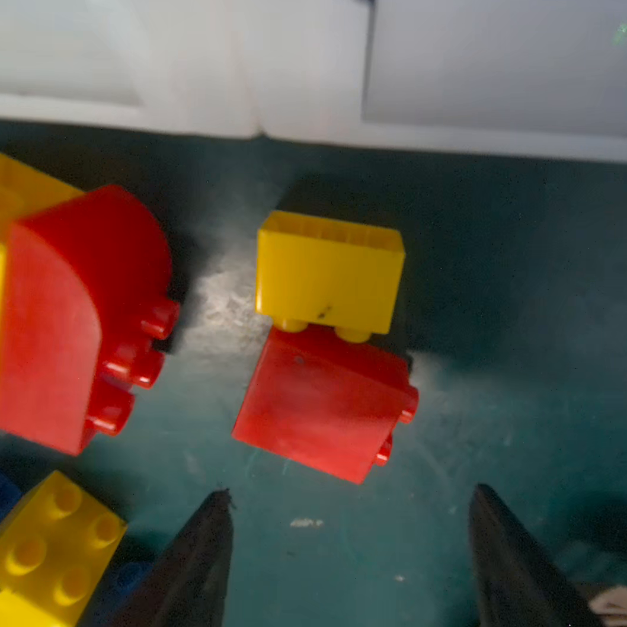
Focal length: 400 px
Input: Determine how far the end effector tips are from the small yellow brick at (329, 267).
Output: I estimate 5.5 cm.
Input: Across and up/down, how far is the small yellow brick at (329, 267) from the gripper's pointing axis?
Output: Move 0.1 cm left and 5.1 cm up.
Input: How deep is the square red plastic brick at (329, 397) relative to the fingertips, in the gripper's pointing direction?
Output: 1.7 cm forward.
